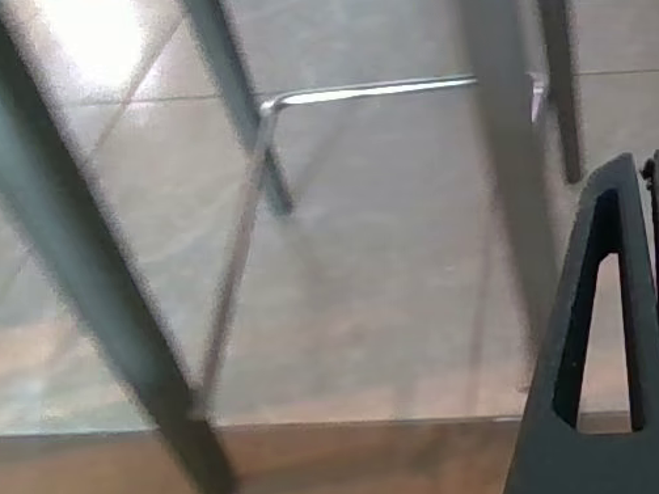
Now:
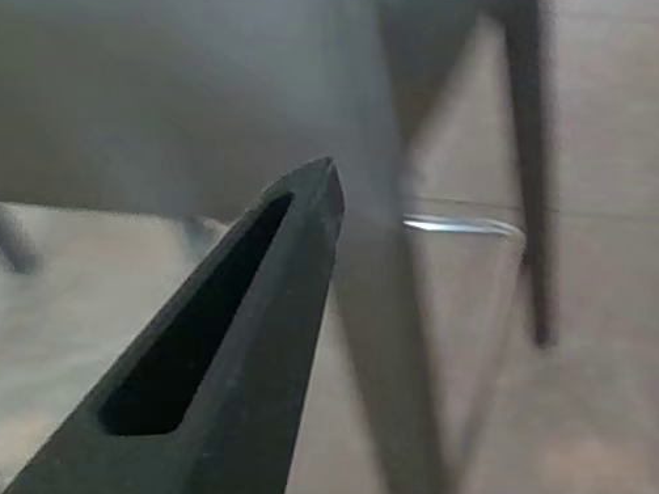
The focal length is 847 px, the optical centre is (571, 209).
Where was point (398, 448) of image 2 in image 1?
[517, 176]
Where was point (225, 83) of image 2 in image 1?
out of view
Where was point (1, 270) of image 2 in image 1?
hidden
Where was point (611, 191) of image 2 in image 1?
[609, 52]
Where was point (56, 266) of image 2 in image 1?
[113, 178]
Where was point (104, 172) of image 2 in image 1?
out of view
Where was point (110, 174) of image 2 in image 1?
out of view
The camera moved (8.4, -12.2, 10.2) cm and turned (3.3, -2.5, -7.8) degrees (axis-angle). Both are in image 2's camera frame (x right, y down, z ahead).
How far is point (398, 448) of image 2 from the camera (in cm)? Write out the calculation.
Same point in image 1: (517, 176)
Lens distortion: small
With the camera's turn undone = (517, 176) rotated by (-3.3, 2.5, 7.8) degrees = (556, 220)
Disparity in y = 220 - 448 = -228 px
Pixels from centre = 220 - 209 = 11 px
Depth = (focal length * move down - pixels from centre * move ahead) / disparity = (847 * (-12.2) - 11 * 10.2) / (-228) = (-10333.4 - 112.2) / (-228) = -10445.6 / (-228) = 45.8 cm
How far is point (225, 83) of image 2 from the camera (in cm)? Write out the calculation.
Same point in image 1: out of view, so can't triangulate
Depth by eye ~ 32.0 cm
